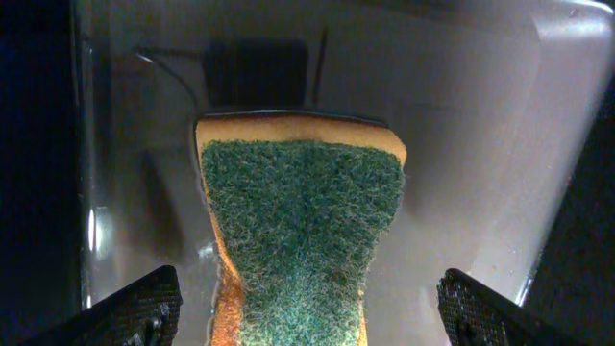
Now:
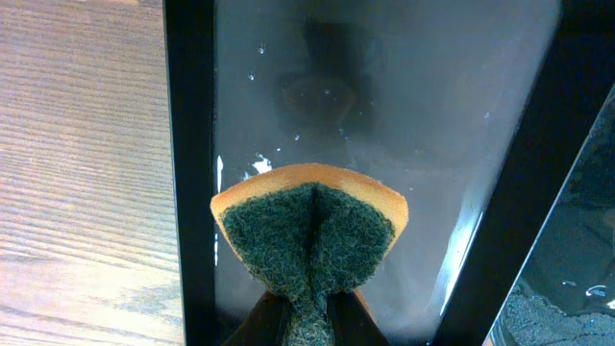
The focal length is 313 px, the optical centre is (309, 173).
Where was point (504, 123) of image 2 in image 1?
[540, 193]
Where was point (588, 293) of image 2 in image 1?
out of view
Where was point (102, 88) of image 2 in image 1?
out of view
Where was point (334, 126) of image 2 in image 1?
hidden
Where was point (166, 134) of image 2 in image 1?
out of view
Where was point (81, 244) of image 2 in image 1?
out of view
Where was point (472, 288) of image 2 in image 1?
out of view
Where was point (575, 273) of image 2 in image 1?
out of view
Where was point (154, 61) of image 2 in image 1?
out of view
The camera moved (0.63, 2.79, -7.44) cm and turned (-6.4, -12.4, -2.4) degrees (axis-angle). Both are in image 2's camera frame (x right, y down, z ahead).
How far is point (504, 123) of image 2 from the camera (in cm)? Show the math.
Same point in image 1: (540, 193)
Lens distortion: small
Without the rotation = (540, 193) rotated by (6.4, 12.4, 2.4) degrees = (665, 172)
Shift in x = 665 - 504 = 161 px
Pixels from centre = 665 - 309 = 356 px
Depth = (focal length · move right - pixels from centre · move ahead) / shift = (313 · 0.63 - 356 · (-7.44)) / 161 = (197.19 - (-2648.64)) / 161 = 2845.83 / 161 = 17.7 cm
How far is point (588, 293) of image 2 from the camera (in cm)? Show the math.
Same point in image 1: out of view, so can't triangulate
Estimated depth ≈ 21.9 cm
